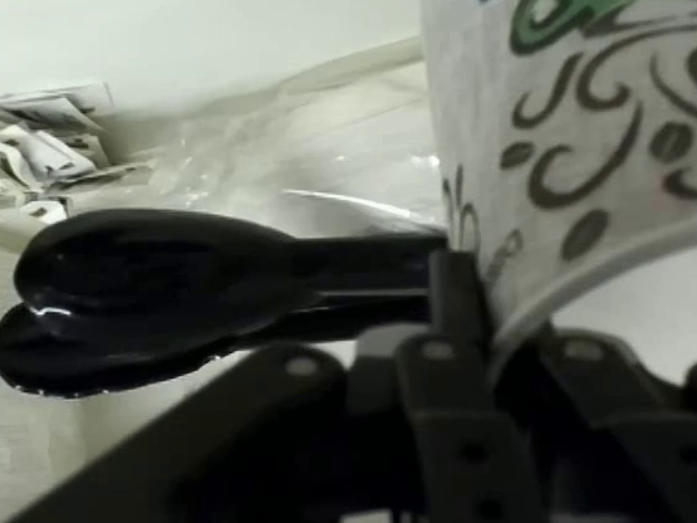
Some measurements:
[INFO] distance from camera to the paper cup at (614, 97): 16cm
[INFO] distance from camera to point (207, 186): 29cm
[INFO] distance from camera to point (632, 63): 17cm
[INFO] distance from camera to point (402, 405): 12cm
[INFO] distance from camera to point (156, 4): 25cm
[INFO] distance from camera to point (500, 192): 17cm
